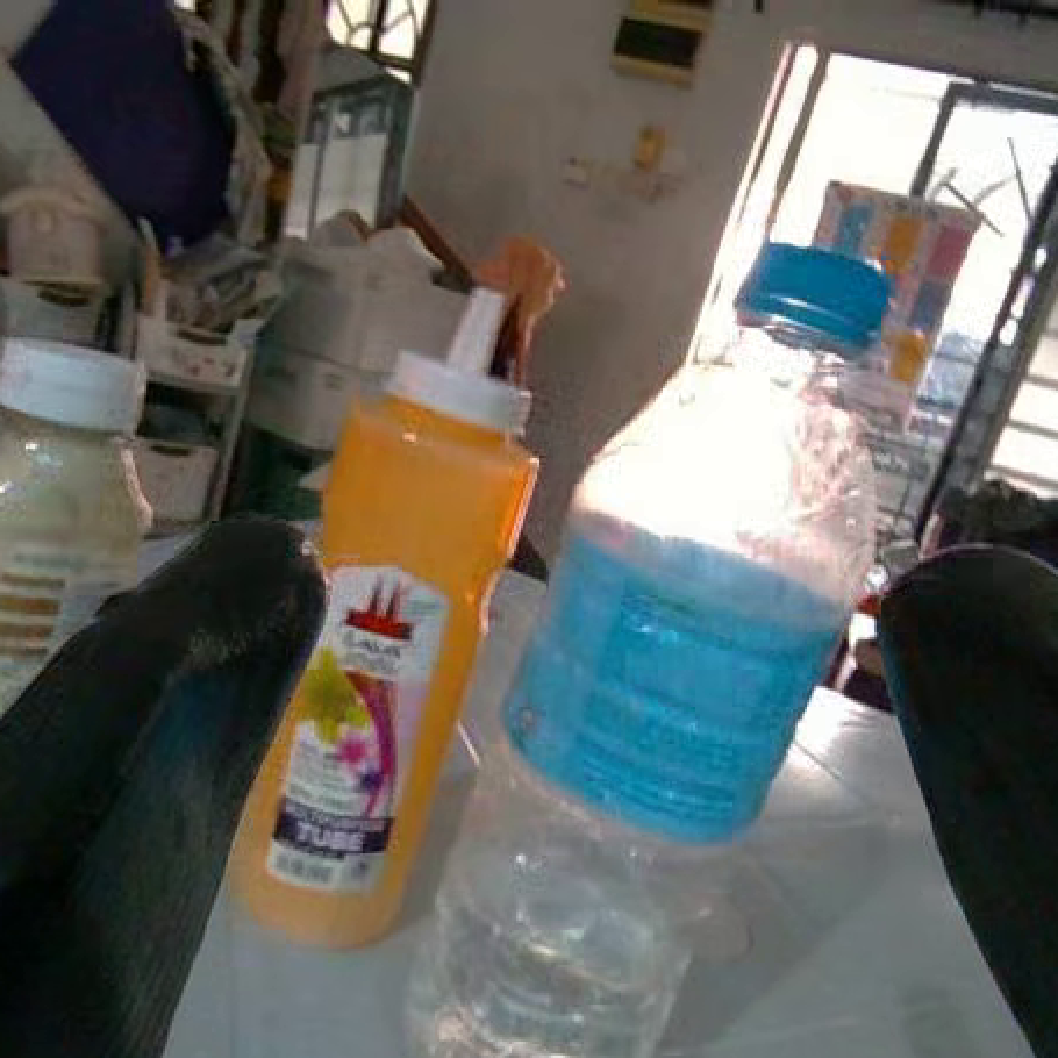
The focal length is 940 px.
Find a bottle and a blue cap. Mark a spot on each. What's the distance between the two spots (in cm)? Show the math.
Bottle: at (429, 475), depth: about 22.5 cm
Blue cap: at (817, 289), depth: about 17.9 cm
Difference in the image plane: about 8.5 cm
Depth difference = 22.5 - 17.9 = 4.6 cm
Straight-line distance = sqrt(difference in the image plane^2 + depth difference^2) = sqrt(8.5^2 + 4.6^2) = 9.7 cm
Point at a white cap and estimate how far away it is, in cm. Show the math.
Location: (73, 384)
Opposite edges: (62, 421), (77, 346)
Apparent size = sqrt((77 - 62)^2 + (421 - 346)^2) = 76 px
True size: about 2.1 cm
Distance from the camera = focal length * true size / apparent size = 940 * 2.1 / 76 = 26.0 cm
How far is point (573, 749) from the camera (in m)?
0.200
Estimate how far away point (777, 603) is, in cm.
17.8
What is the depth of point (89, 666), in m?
0.067
